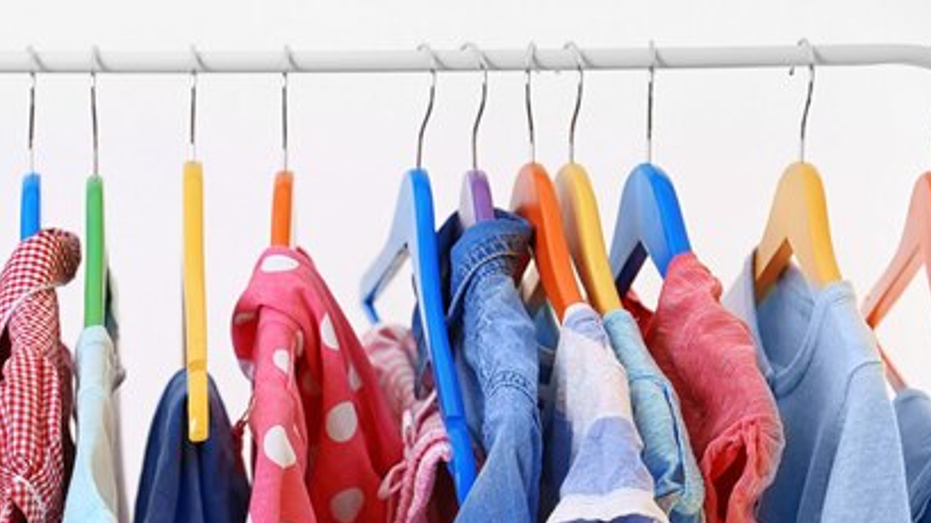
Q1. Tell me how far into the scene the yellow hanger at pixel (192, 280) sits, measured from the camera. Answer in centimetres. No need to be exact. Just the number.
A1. 115

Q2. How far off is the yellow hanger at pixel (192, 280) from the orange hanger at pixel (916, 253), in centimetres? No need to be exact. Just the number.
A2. 39

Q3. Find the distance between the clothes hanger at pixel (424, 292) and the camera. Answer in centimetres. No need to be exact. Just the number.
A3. 117

